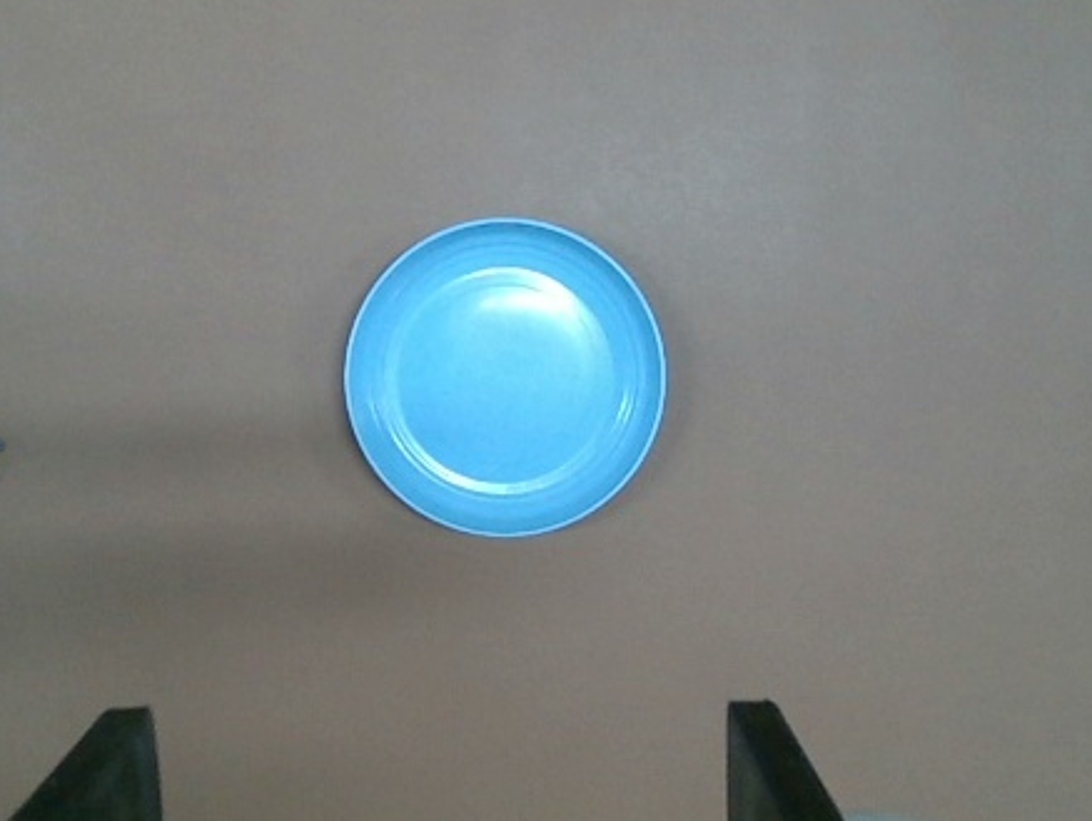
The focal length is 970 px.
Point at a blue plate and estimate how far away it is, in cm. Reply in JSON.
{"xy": [504, 378], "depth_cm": 60.9}
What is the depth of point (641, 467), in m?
0.62
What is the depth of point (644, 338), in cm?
59.7
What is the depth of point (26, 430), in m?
0.61
